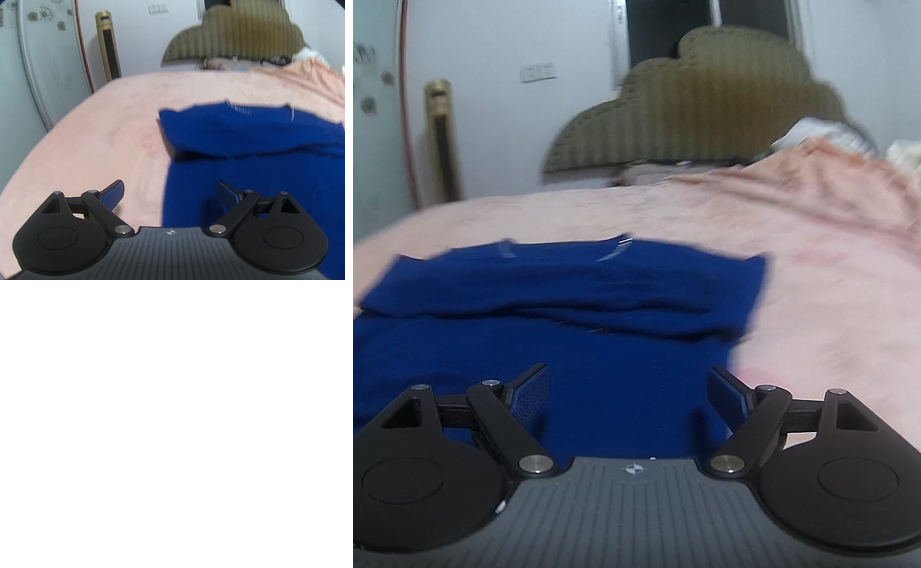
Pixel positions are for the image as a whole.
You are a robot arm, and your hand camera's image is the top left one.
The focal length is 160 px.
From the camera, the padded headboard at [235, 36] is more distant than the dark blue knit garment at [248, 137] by 95.4 cm.
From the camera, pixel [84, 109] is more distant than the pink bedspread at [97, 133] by 12.9 cm.
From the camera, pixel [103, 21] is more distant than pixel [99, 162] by 63.8 cm.
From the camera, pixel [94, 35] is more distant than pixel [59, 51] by 29.6 cm.
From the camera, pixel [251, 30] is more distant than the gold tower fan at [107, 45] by 17.2 cm.
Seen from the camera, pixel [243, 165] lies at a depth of 20.1 cm.
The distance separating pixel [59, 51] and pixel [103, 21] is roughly 39.1 cm.
